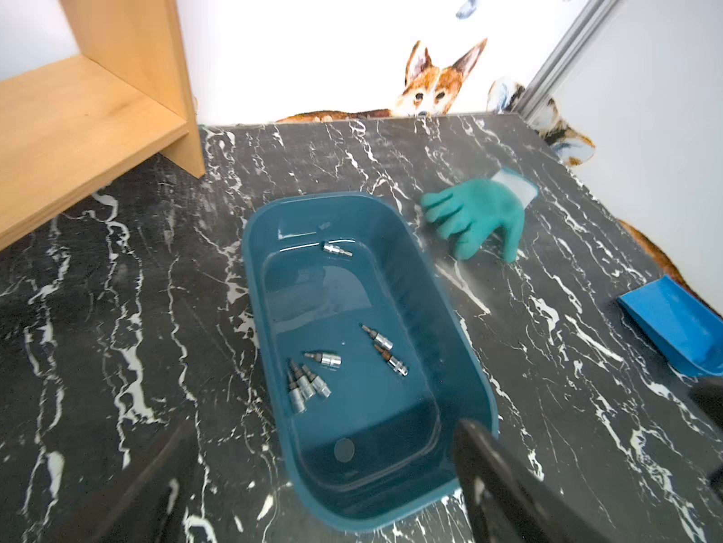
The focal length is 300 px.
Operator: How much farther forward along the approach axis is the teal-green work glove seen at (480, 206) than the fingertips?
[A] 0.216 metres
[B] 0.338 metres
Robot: B
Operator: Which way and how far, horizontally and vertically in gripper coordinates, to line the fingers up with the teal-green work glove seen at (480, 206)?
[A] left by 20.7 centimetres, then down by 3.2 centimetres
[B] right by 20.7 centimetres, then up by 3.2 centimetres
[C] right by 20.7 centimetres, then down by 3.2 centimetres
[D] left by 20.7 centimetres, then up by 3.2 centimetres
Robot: C
